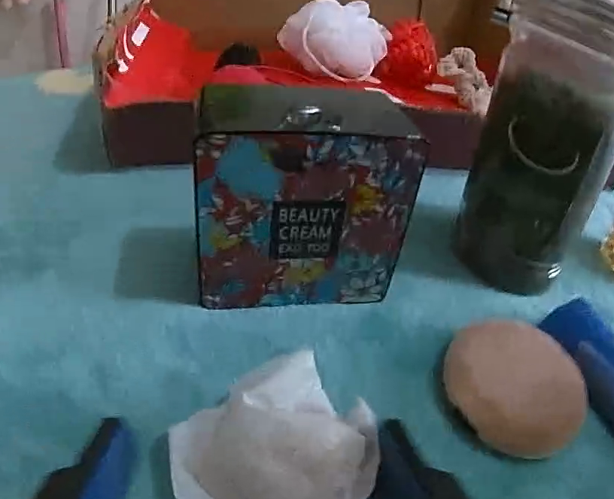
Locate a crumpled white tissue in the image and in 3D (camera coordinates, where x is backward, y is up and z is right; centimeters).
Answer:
[281, 465], at (-9.6, -4.9, -0.5)

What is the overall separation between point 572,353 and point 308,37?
0.982ft

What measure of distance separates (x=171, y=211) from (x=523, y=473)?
0.559 feet

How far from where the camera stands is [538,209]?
0.161 metres

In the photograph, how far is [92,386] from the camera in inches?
4.73

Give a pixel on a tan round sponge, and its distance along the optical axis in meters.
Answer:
[514,397], 0.126 meters

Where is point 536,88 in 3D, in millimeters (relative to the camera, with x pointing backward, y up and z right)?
(-144, 59, 83)

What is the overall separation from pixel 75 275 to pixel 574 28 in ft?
0.656

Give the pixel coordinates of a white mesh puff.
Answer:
[329, 36]

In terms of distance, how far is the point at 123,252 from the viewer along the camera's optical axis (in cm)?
17.1

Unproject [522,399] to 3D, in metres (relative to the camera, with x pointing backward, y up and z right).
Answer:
(-0.125, -0.043, 0.067)

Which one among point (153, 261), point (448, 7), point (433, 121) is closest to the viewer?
point (153, 261)

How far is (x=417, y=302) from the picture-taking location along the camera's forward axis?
6.68 inches

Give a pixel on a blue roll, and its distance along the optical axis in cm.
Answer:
(612, 382), 13.4 cm

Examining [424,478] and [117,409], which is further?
[117,409]

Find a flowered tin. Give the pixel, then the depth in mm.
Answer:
[311,217], 138 mm

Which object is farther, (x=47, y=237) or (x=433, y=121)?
(x=433, y=121)

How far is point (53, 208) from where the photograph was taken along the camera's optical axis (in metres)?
0.191

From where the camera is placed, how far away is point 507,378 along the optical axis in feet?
0.430

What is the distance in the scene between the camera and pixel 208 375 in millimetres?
130

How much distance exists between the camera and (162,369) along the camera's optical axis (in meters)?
0.129

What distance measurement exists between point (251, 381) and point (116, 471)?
0.041 metres
